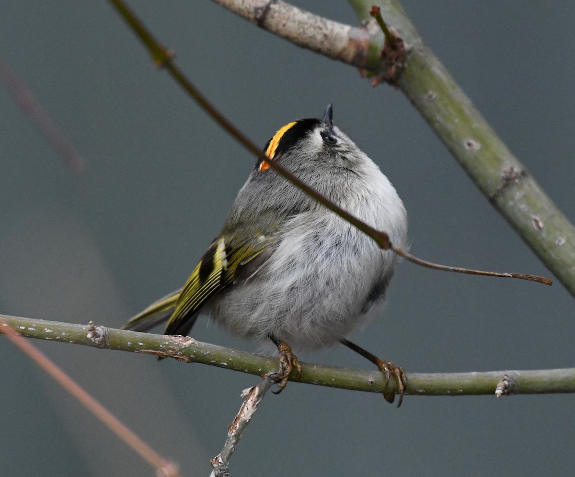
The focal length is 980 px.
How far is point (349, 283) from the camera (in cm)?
26.2
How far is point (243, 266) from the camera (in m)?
0.276
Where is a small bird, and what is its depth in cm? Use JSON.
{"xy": [296, 252], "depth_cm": 26.2}
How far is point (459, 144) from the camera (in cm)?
23.0
